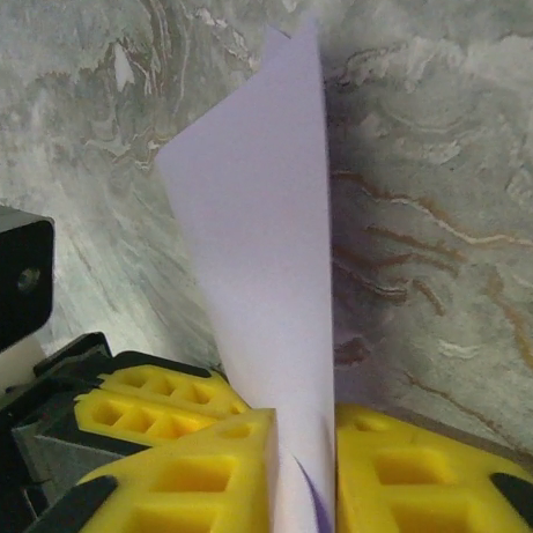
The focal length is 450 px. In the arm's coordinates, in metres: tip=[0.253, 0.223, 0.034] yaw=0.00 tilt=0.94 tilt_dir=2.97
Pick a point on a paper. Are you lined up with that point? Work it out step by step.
Paper: pixel (244, 174)
Going straight down, the gripper lands at: (374, 390)
Error right in the image ≈ -0.037 m
Error up in the image ≈ 0.047 m
Image right, in the arm's axes = (cos(yaw), sin(yaw)) = (cos(0.00), sin(0.00)) = (1.000, 0.000)
Image up, in the arm's axes = (-sin(yaw), cos(yaw)) = (0.000, 1.000)
Move = error right * image right + error up * image up = -0.037 * (1.000, 0.000) + 0.047 * (0.000, 1.000) = (-0.037, 0.047) m
Goal = tip + move = (0.253, 0.223) + (-0.037, 0.047) = (0.216, 0.270) m
Length of the move = sqrt((-0.037)^2 + 0.047^2) = 0.060 m
Lined up (within 0.02 m)? 0.060 >= 0.02, so no
